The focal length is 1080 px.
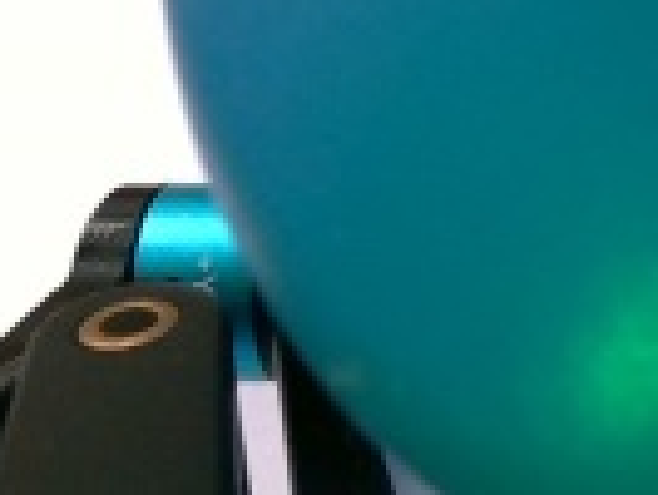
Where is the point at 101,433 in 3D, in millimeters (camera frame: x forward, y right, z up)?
(76, -14, -11)

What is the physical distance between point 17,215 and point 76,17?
51 millimetres

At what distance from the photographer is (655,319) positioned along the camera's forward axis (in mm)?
55

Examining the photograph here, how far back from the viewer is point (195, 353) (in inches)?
3.24

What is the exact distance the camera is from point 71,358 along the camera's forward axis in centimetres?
8.3

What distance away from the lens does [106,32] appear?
25.5 centimetres

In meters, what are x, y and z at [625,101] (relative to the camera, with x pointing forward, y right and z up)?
(0.053, 0.015, 0.007)

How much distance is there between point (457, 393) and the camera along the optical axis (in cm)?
6.5

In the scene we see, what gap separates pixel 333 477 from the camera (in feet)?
0.346

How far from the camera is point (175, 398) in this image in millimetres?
78

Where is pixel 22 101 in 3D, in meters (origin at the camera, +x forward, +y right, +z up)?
(0.249, -0.063, 0.032)

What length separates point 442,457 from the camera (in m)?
0.068

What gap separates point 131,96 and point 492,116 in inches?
7.71

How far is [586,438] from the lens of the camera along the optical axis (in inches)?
2.35
